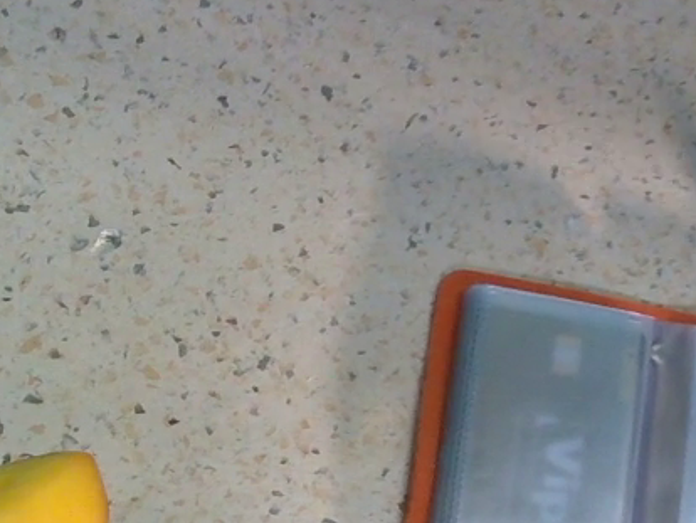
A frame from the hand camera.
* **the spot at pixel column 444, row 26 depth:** 192 mm
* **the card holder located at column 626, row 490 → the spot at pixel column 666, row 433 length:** 21 mm
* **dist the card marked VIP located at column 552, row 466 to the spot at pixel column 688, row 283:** 80 mm
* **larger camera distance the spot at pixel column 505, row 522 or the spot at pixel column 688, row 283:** The spot at pixel column 688, row 283
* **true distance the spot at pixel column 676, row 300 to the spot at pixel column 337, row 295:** 113 mm
